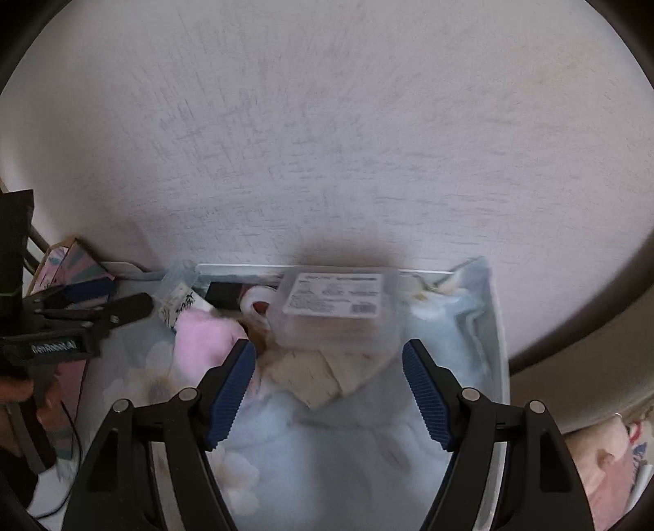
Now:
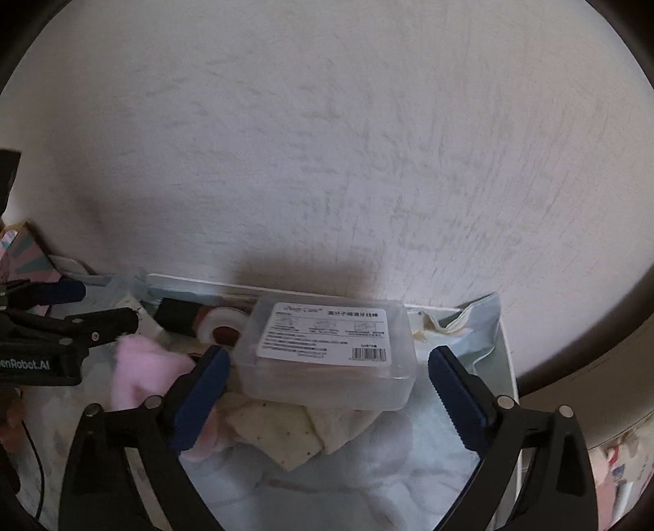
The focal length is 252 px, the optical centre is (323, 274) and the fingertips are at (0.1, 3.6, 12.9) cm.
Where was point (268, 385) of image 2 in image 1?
[293, 338]
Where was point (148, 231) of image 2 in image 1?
[190, 232]
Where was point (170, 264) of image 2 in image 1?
[214, 255]
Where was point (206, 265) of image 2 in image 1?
[243, 252]
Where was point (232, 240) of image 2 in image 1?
[261, 232]
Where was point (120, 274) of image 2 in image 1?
[172, 268]
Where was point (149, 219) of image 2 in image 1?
[188, 224]
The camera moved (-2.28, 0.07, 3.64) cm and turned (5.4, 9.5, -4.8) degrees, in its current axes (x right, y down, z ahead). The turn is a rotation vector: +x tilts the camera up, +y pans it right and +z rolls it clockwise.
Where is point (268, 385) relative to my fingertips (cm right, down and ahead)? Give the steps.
Match in image 1: (293, 338)
Lens distortion: too large to triangulate
Estimated depth ≈ 9.8 cm
Right of the camera ≈ -2.4 cm
Down from the camera ≈ 4.7 cm
From the fingertips = (right, down, depth) − fingertips = (-2.4, 4.7, 9.8) − (0.1, 3.6, 12.9) = (-2.5, 1.1, -3.1) cm
Is that point where the fingertips would close? maybe
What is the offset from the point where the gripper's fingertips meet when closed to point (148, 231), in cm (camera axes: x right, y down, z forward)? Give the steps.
Match in image 1: (190, 232)
Lens distortion: too large to triangulate
Estimated depth ≈ 16.0 cm
Right of the camera ≈ -13.7 cm
Down from the camera ≈ -3.4 cm
From the fingertips = (right, down, depth) − fingertips = (-13.7, -3.4, 16.0) − (0.1, 3.6, 12.9) = (-13.8, -7.0, 3.1) cm
Is that point where the fingertips would close? no
